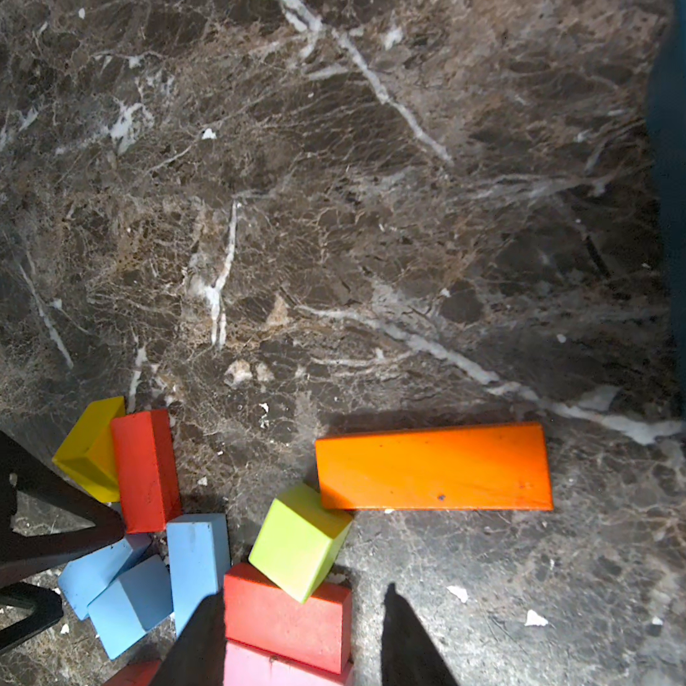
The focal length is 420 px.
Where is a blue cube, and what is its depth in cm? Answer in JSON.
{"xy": [133, 605], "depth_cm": 20.8}
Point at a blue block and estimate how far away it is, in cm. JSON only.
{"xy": [199, 546], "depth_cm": 20.8}
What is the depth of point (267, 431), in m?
0.21
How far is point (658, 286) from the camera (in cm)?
14.8
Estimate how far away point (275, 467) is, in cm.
20.9
